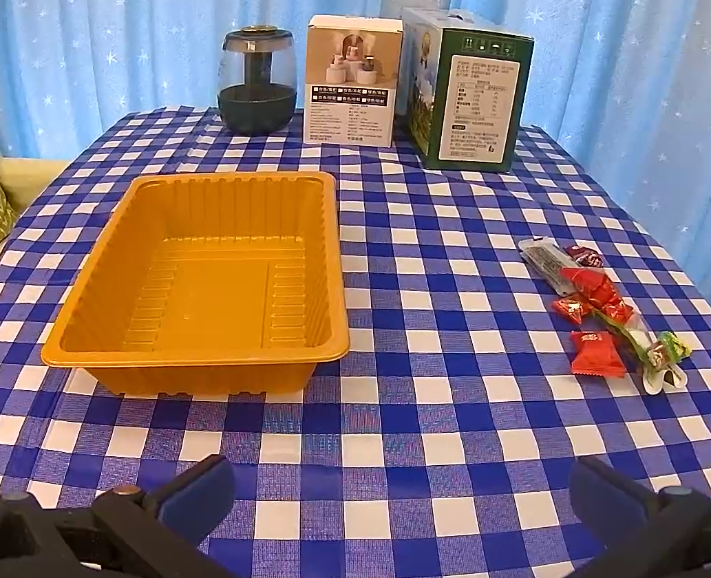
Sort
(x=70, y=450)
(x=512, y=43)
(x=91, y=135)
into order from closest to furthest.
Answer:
1. (x=70, y=450)
2. (x=512, y=43)
3. (x=91, y=135)

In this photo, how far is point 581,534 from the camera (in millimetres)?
284

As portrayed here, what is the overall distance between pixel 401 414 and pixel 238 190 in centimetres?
29.3

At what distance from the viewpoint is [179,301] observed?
1.488 feet

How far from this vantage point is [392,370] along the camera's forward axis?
401mm

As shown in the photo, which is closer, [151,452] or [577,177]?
[151,452]

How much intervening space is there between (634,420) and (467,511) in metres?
0.172

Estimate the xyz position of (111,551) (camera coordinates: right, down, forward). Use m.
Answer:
(-0.045, 0.045, 0.076)

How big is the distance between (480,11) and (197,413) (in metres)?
0.895

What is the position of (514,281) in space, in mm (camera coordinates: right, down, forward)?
(160, -10, 505)

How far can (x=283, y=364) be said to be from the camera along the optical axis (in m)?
0.341

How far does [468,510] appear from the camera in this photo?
30.2cm

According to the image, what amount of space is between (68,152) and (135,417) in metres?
1.208

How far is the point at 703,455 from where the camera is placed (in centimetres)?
33.1

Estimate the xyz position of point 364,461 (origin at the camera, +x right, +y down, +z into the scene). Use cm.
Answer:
(0.5, 11.5, 33.1)

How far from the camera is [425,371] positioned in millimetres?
401

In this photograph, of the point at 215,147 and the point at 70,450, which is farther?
the point at 215,147

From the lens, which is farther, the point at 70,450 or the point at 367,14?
the point at 367,14

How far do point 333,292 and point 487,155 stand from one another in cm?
42.2

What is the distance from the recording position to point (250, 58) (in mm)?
733

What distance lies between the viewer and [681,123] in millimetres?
853

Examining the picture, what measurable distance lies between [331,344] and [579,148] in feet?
2.920

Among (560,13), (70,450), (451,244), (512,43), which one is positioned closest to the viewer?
(70,450)
